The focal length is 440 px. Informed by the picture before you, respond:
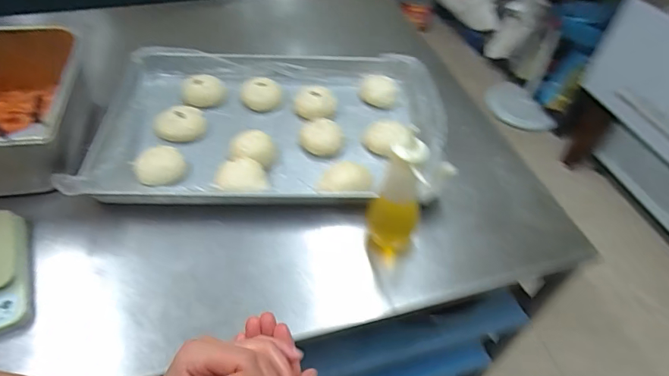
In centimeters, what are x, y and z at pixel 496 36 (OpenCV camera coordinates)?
(92.1, -86.1, 249.8)

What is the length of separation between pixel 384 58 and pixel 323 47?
0.717 ft

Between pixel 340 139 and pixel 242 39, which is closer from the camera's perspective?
pixel 340 139

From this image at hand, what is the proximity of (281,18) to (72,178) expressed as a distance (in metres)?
0.722

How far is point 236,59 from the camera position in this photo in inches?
38.98

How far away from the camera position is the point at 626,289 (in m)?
1.648

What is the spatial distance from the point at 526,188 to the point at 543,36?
170.4 centimetres

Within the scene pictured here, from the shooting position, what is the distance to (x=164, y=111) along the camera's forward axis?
0.871 metres

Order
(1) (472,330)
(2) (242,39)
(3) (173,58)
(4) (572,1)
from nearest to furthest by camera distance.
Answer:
1. (1) (472,330)
2. (3) (173,58)
3. (2) (242,39)
4. (4) (572,1)

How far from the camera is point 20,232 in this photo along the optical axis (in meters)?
0.670

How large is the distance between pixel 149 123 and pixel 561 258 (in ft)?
2.578

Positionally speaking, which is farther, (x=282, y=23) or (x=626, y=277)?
(x=626, y=277)

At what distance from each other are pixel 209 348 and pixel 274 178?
52.0 centimetres

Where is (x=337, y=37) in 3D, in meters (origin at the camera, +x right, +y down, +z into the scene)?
(0.009, -0.380, 1.109)

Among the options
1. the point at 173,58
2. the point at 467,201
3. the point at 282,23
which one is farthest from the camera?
the point at 282,23

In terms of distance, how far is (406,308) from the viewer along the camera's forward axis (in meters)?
0.640

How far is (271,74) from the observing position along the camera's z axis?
1.005 metres

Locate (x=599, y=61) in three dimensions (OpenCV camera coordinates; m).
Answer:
(1.130, -0.538, 1.872)

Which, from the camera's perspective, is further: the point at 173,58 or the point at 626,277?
the point at 626,277

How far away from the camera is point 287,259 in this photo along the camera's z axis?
68.1 cm

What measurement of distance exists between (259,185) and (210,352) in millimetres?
454

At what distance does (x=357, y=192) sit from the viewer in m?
0.713

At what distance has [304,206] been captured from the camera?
75.3cm
